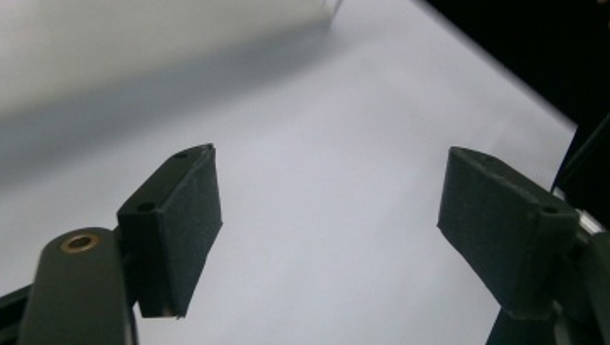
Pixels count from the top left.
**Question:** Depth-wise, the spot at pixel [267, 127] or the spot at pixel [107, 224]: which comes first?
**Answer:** the spot at pixel [107, 224]

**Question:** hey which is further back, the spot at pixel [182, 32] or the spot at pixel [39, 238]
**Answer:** the spot at pixel [182, 32]

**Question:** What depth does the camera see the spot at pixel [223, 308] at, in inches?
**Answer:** 8.0 inches

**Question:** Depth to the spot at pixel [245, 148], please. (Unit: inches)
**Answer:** 10.9 inches

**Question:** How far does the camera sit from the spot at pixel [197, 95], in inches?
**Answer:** 11.4 inches

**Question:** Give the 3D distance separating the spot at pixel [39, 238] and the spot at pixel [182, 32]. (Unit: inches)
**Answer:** 7.5 inches

